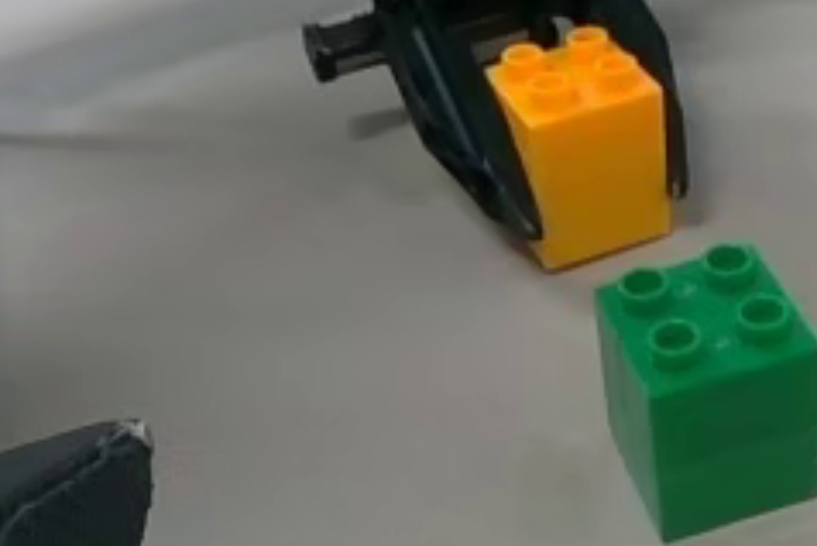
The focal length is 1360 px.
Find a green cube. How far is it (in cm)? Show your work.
Location: (708, 358)
Opposite edges: (678, 265), (755, 514)
Apparent size = √((755 − 678)² + (514 − 265)²) = 261 px
Actual size ≈ 4.6 cm
Distance = focal length × actual size / apparent size = 1360 × 4.6 / 261 = 24.0 cm
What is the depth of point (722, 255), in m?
0.238
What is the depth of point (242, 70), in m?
0.397
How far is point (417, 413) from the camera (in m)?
0.274
